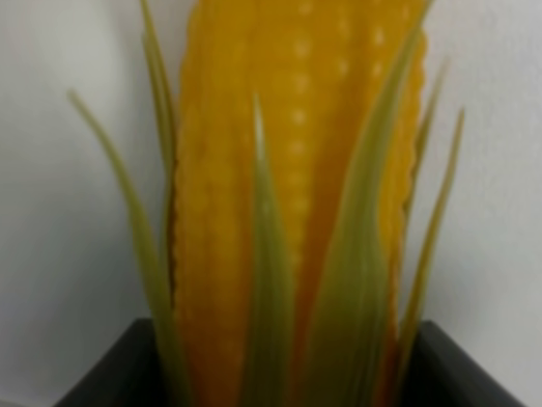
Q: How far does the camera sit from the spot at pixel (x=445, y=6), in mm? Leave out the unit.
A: 112
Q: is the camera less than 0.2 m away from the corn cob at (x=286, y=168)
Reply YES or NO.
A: YES
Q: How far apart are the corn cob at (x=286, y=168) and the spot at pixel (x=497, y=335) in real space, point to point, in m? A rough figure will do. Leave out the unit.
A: 0.08
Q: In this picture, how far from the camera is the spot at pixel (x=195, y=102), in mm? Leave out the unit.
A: 94
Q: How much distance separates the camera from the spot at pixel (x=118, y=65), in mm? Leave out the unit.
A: 116
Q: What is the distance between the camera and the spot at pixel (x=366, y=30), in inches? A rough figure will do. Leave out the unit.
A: 4
